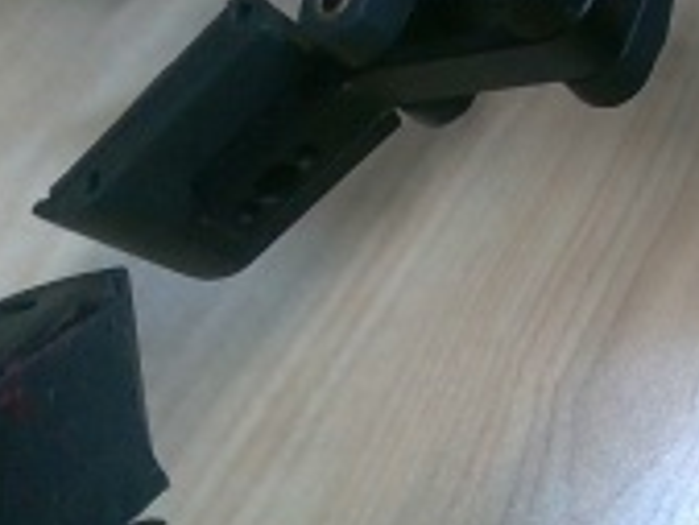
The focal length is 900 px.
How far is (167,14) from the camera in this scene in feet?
0.689

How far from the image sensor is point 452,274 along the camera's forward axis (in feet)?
0.603

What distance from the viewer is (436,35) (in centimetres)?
10.2

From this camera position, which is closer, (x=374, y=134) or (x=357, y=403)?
(x=374, y=134)

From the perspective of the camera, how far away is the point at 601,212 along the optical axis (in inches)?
7.62

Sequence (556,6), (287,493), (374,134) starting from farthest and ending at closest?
(287,493), (374,134), (556,6)

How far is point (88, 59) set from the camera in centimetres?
20.2

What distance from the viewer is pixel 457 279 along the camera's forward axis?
0.601 feet

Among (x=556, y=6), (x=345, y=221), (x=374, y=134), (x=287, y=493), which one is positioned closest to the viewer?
(x=556, y=6)

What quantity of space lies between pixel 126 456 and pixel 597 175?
13.9 centimetres

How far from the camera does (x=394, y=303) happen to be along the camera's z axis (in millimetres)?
179

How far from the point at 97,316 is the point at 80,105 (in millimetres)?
122

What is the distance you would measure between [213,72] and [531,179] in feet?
0.339

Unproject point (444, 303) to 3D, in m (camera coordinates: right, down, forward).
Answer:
(0.020, 0.008, 0.180)

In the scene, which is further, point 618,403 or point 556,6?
point 618,403

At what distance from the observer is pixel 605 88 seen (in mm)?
99

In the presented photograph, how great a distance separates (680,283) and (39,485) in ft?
0.482

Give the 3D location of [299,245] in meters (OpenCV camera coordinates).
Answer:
(-0.009, -0.003, 0.184)

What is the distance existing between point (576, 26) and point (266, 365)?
3.87 inches

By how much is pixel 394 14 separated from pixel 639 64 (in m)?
0.028

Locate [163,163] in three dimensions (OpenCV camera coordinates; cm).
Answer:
(-2.2, -1.2, 11.3)

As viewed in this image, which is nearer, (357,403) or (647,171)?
(357,403)

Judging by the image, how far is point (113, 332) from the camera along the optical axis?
0.087 metres
